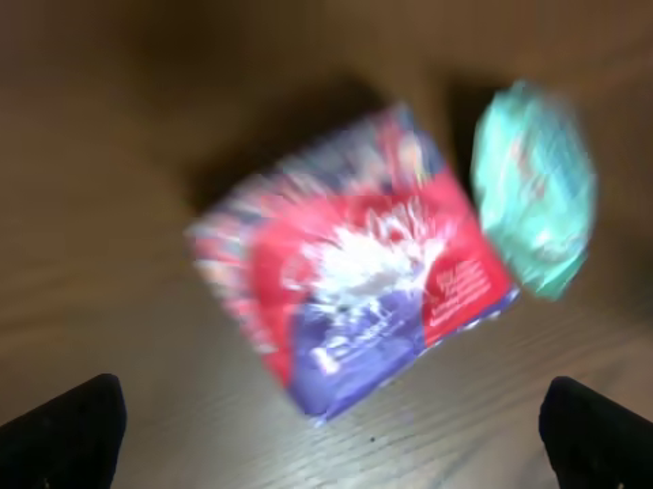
1. How much approach distance remains between the fingertips and the blue packet at (533,177)?
0.183 meters
2. State the lateral offset of the blue packet at (533,177) with respect to the gripper tips.
Right: 0.122 meters
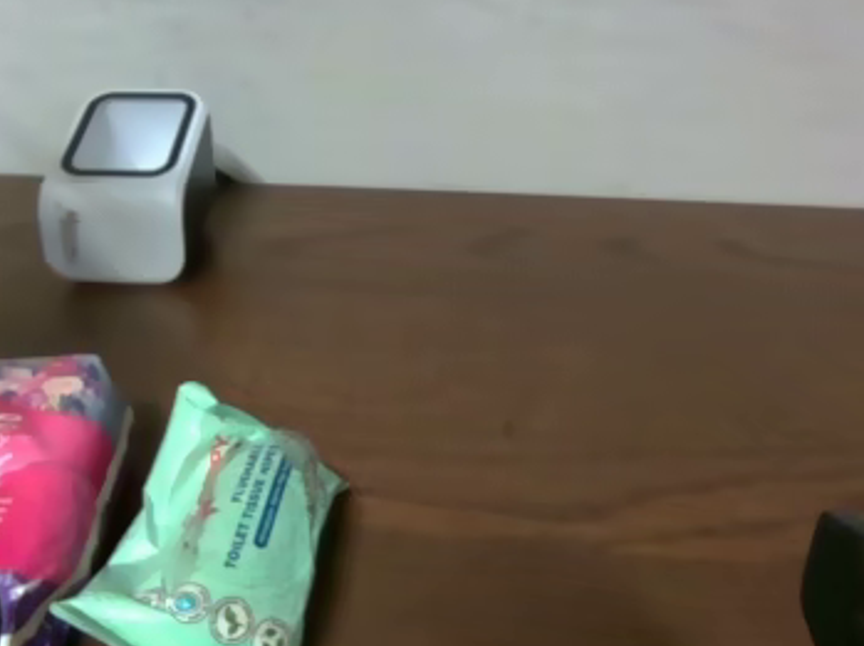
3. How much approach distance remains between the fingertips and the white box-shaped barcode scanner?
0.369 meters
4. State the lateral offset of the white box-shaped barcode scanner with respect to the gripper tips.
Left: 0.151 meters
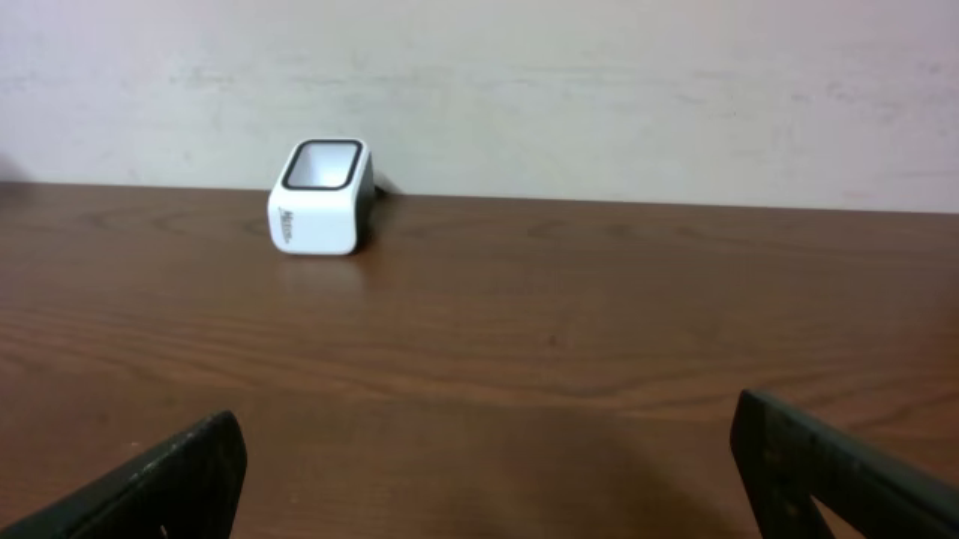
5. How much approach distance remains between the fingertips and the white box-shaped barcode scanner?
0.379 meters
6. State the lateral offset of the white box-shaped barcode scanner with respect to the gripper tips.
Left: 0.146 meters
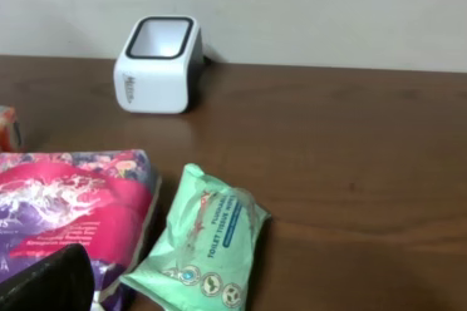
7. How much approach distance remains between the fingertips and the white box-shaped barcode scanner?
0.381 meters
8. State the lateral offset of the white box-shaped barcode scanner with respect to the gripper tips.
Left: 0.147 meters
